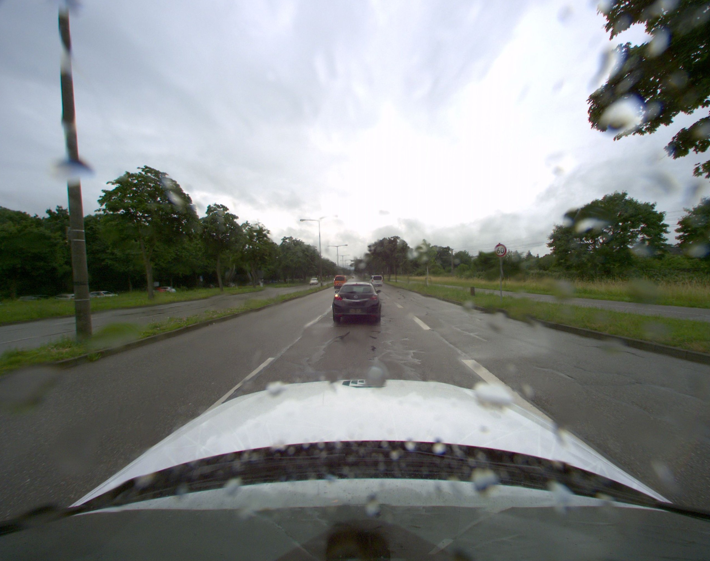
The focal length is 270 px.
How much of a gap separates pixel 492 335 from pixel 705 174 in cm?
605

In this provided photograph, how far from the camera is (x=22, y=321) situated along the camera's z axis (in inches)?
547

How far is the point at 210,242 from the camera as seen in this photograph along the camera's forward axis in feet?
112

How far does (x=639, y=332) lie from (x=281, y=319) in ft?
34.5

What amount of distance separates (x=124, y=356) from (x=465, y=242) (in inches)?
491

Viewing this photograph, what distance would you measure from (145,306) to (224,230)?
1381cm

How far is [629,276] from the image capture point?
2884 centimetres

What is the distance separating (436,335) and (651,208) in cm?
3940

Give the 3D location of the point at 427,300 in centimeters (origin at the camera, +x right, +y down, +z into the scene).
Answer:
(493, 132, 1810)

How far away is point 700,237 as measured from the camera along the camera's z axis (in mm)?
25595

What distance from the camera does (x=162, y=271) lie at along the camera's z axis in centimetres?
5369

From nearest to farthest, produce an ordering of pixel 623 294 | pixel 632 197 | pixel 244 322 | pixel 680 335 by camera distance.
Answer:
pixel 680 335 → pixel 244 322 → pixel 623 294 → pixel 632 197

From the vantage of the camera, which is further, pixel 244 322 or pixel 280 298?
pixel 280 298

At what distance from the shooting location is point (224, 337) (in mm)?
7093

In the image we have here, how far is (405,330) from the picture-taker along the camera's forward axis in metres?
7.64

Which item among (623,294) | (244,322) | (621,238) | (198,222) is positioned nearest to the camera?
(244,322)

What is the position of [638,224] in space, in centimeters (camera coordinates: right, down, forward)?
(3094, -607, 2850)

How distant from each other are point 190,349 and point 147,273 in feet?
76.7

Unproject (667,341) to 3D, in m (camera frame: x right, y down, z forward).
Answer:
(6.64, 1.29, 5.54)

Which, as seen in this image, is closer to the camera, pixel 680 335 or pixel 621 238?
pixel 680 335

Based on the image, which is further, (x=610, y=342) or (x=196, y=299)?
(x=196, y=299)

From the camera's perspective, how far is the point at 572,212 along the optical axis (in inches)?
1350

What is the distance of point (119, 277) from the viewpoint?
1742 inches
